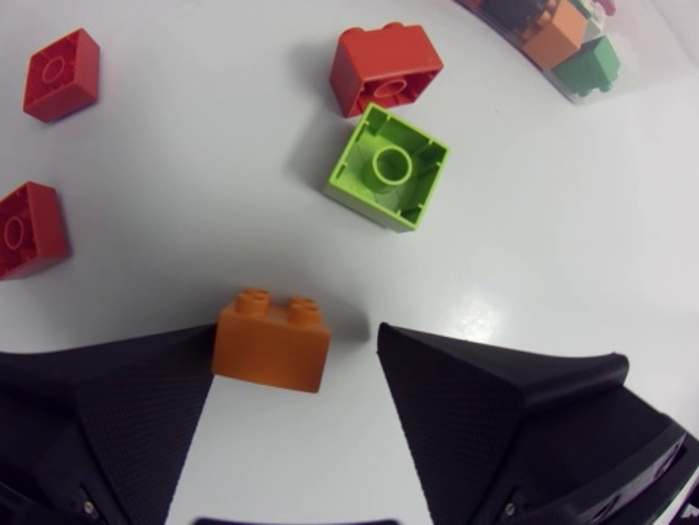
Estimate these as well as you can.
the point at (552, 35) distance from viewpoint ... 4.3 inches
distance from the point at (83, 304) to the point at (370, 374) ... 4.8 inches
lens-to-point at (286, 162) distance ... 4.6 inches
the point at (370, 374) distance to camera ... 4.9 inches
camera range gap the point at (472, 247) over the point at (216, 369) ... 1.8 inches
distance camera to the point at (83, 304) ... 4.1 inches
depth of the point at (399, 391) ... 3.9 inches
